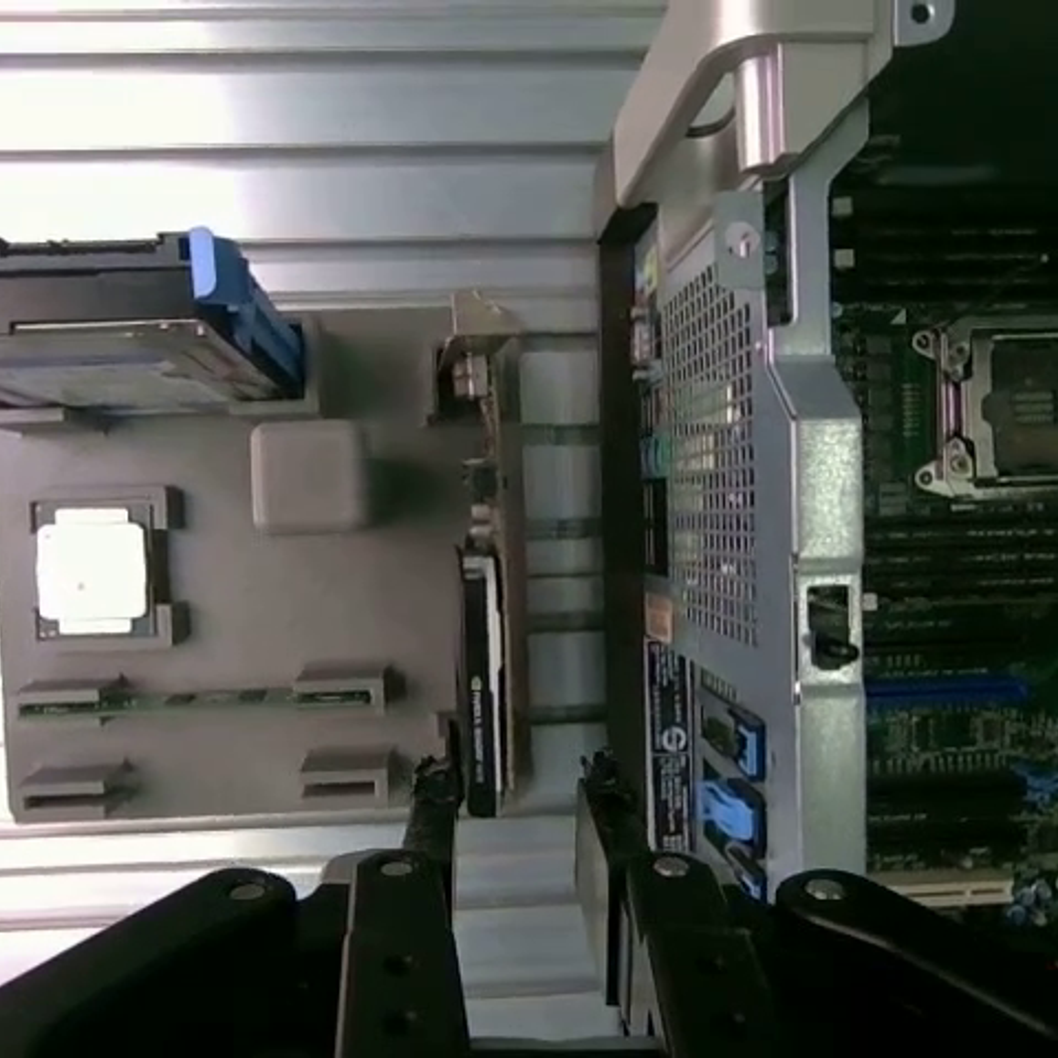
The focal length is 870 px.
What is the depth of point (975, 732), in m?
0.36
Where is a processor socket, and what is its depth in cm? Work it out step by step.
Position in the image: (1037, 391)
Opposite edges: (1031, 318), (1034, 496)
Apparent size = √((1034 - 1031)² + (496 - 318)²) = 178 px
Real size ≈ 7.4 cm
Distance from the camera = focal length × real size / apparent size = 870 × 7.4 / 178 = 36.2 cm
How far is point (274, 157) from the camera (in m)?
0.36
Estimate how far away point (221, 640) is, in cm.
35.8
